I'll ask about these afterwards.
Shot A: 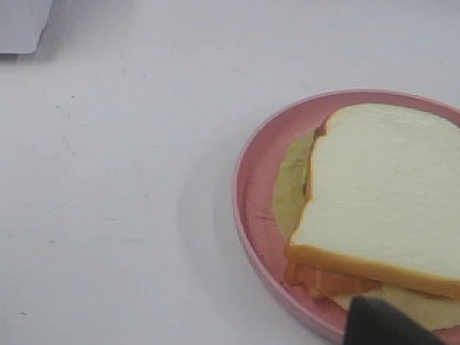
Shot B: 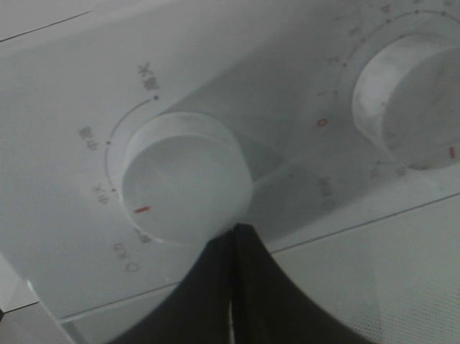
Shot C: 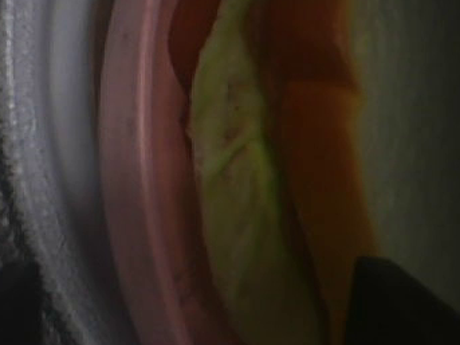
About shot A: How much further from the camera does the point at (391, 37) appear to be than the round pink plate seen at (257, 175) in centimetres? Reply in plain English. by 13.7 centimeters
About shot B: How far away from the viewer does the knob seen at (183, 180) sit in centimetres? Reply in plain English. Roughly 9.8 centimeters from the viewpoint.
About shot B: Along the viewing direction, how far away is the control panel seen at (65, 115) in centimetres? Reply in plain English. Roughly 10.2 centimeters.
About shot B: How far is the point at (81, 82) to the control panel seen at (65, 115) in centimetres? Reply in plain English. It's about 1.1 centimeters.
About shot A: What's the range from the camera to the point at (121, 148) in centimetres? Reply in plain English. Estimated at 46.5 centimeters.
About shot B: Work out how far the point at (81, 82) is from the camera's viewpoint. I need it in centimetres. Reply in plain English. Looks like 9.9 centimeters.
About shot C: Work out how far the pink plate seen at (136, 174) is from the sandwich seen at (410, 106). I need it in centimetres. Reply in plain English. ~7.4 centimeters
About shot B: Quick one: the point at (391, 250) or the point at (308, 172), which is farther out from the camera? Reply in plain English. The point at (391, 250) is the farther one.
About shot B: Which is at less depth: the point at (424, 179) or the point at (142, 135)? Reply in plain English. the point at (142, 135)
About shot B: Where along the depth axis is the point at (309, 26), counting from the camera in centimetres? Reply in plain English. Looks like 10.1 centimeters.
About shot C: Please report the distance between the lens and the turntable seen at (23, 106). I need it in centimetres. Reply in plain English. 14.6 centimeters, roughly.
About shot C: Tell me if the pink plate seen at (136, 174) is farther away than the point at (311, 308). nope
